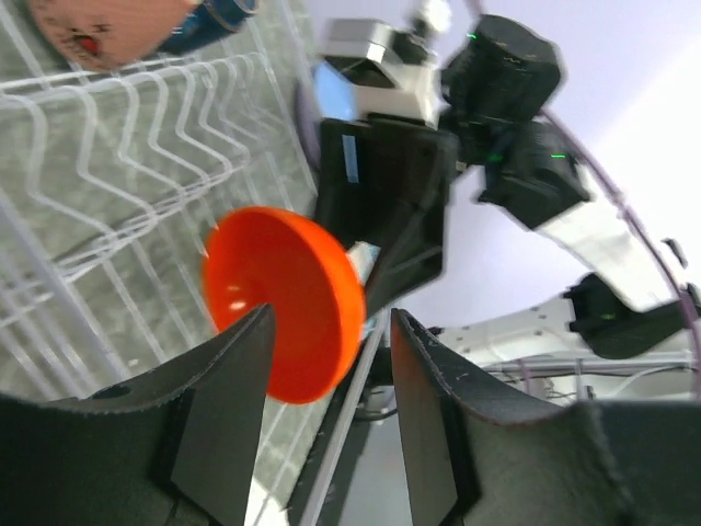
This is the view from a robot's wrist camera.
**Question:** Estimate the real-world distance between the spot at x=198, y=475 and the spot at x=70, y=129. Measure in centimeters. Format: JSON
**Answer:** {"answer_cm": 30.7}

**Question:** camera to the spot at x=198, y=475 distance pls
Measure in centimeters. Format: JSON
**Answer:** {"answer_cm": 7.8}

**Question:** How much distance separates the camera from the spot at x=275, y=24 in centimeters? Format: JSON
**Answer:** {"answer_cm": 59.6}

**Question:** Along the viewing direction, how far away is the spot at x=456, y=285 in centimeters? Format: JSON
**Answer:** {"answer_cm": 93.4}

**Question:** The spot at x=223, y=269 closer than 42 cm to the lens? Format: JSON
**Answer:** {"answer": true}

**Question:** For the log: distance between the spot at x=456, y=285 and the spot at x=322, y=424 in centimeters? Format: JSON
**Answer:** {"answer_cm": 48.3}

**Question:** camera to the spot at x=322, y=424 distance pls
Measure in centimeters. Format: JSON
**Answer:** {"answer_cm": 56.9}

**Question:** How far from the spot at x=547, y=179 is the spot at x=275, y=24 in centimeters? Format: JSON
**Answer:** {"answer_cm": 45.6}

